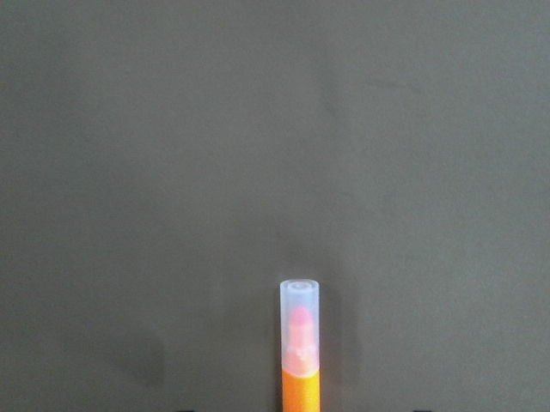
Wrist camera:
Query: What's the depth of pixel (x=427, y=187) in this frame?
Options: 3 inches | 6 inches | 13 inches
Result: 6 inches
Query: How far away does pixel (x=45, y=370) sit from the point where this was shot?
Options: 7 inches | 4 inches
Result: 7 inches
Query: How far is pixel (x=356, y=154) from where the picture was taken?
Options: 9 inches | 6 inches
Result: 6 inches
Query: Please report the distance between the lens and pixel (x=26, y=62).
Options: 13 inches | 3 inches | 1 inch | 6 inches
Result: 6 inches
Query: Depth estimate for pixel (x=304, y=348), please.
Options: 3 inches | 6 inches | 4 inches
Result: 6 inches
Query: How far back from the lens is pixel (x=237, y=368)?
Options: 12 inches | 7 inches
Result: 7 inches
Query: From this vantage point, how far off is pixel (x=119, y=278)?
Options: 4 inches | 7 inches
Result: 7 inches
